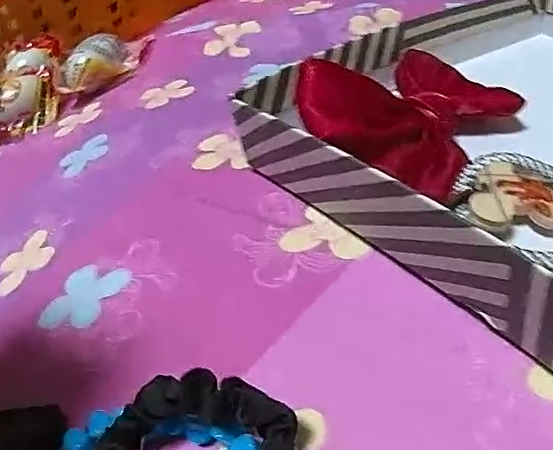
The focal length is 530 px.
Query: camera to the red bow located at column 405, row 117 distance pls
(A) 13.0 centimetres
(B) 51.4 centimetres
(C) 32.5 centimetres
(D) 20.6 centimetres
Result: D
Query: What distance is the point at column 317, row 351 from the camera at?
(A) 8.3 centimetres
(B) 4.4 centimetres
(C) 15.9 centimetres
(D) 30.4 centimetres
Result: C
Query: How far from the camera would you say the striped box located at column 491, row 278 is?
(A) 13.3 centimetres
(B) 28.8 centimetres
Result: A
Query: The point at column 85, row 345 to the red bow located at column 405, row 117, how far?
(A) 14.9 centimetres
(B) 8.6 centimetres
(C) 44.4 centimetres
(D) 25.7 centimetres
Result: A
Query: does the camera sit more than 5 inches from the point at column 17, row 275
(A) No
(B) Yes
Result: B
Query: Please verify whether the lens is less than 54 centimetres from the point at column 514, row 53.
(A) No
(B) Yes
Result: B
